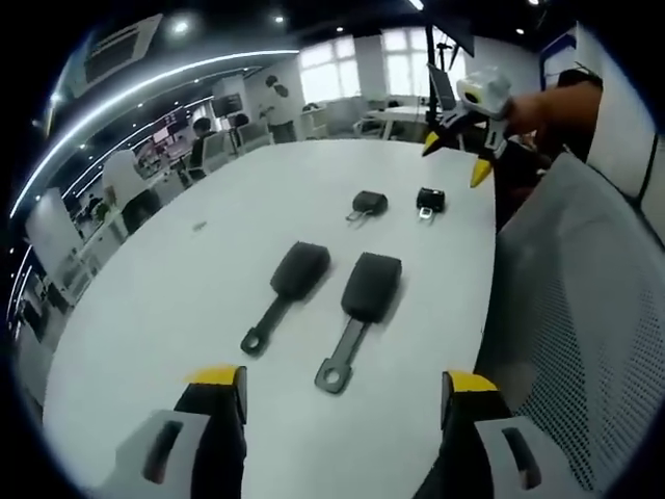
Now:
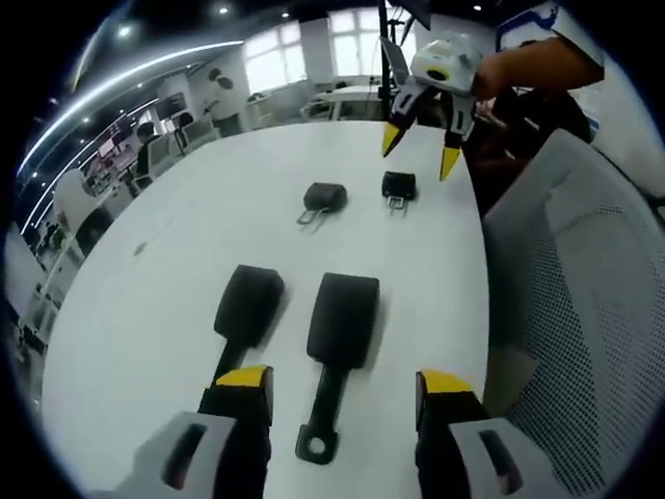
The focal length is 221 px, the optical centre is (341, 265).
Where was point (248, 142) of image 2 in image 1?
[302, 151]
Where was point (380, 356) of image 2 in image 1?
[396, 318]
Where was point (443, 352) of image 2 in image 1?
[445, 324]
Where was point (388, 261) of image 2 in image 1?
[412, 254]
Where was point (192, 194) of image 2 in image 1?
[254, 189]
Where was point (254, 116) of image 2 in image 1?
[308, 126]
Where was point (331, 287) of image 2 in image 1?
[366, 262]
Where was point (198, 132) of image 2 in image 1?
[253, 134]
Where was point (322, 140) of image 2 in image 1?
[372, 157]
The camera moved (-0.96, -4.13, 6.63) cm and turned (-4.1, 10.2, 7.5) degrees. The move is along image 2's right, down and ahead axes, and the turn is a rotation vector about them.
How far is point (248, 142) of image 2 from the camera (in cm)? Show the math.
In image 1: (302, 151)
Lens distortion: too large to triangulate
Estimated depth ≈ 60.2 cm
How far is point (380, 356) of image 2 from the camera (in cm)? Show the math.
In image 1: (396, 318)
Lens distortion: too large to triangulate
Estimated depth ≈ 17.2 cm
